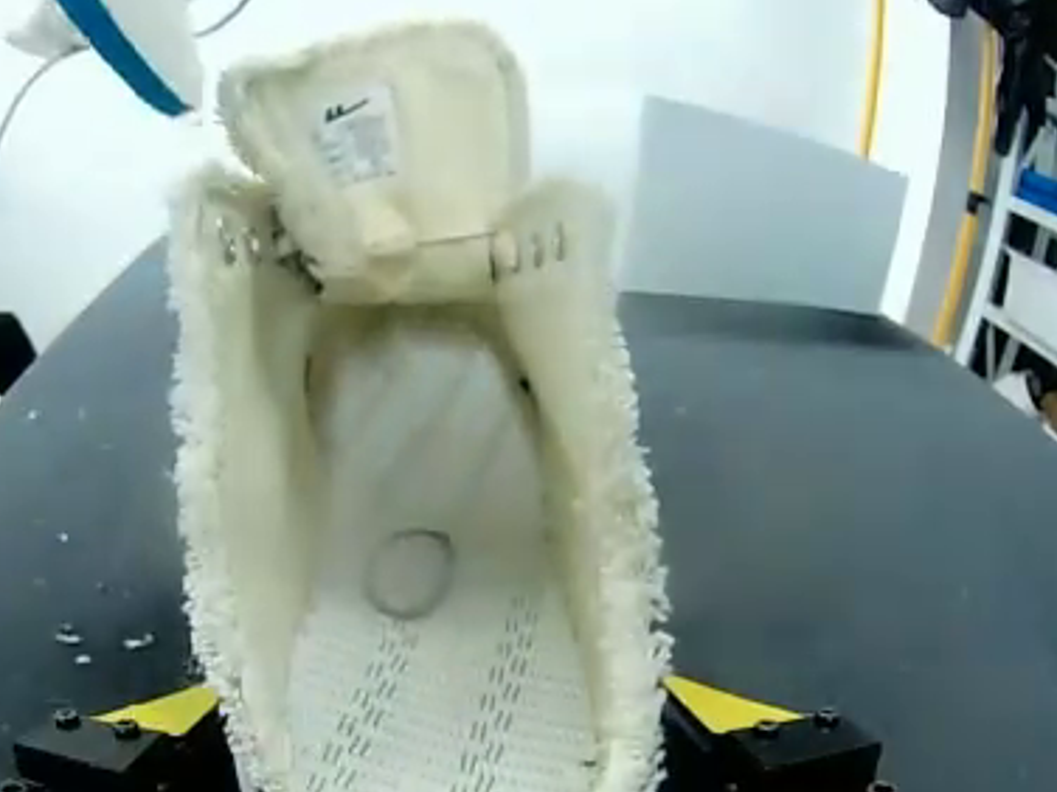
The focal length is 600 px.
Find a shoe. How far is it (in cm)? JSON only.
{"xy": [425, 574], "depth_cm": 13.8}
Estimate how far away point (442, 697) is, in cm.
11.1
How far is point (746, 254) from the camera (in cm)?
38.6
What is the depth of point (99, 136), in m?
1.16
